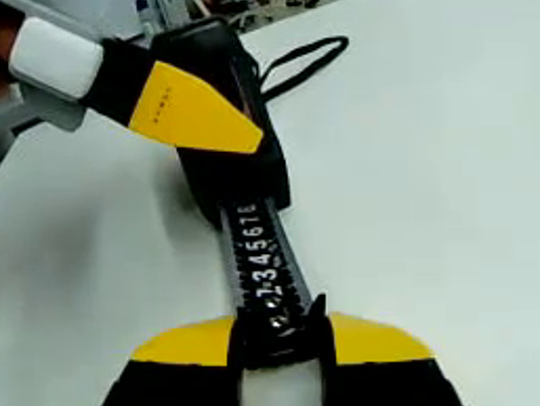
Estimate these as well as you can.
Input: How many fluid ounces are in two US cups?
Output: 16 fluid ounces
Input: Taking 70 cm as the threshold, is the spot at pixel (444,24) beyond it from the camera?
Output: no
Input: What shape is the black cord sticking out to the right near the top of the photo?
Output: A long, narrow loop
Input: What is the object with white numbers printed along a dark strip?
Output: It is a tape measure with its blade pulled out.
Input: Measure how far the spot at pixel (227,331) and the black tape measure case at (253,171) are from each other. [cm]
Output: 9.0
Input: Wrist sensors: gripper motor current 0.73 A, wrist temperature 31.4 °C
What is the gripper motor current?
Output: 0.73 A
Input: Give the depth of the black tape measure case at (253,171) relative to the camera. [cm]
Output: 18.2
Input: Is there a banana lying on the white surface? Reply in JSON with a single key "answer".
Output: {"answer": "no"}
